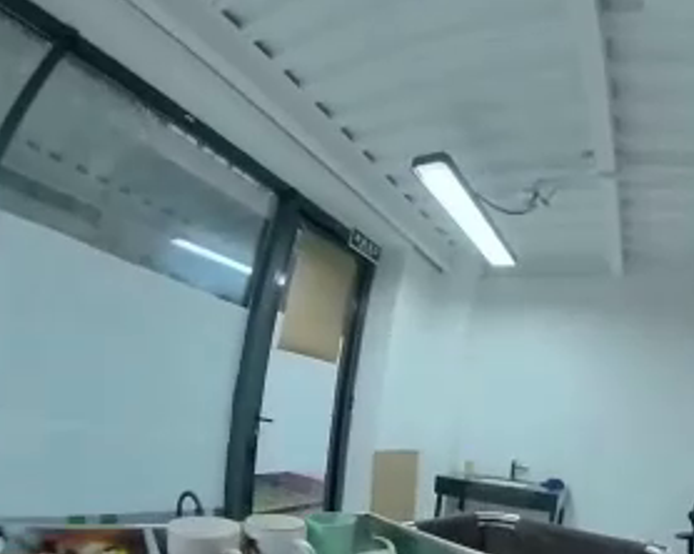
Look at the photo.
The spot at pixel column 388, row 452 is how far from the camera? 2.80 m
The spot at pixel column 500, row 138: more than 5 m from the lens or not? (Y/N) N
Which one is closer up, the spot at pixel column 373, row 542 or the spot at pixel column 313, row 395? the spot at pixel column 373, row 542
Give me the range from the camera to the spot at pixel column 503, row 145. 2.22 m
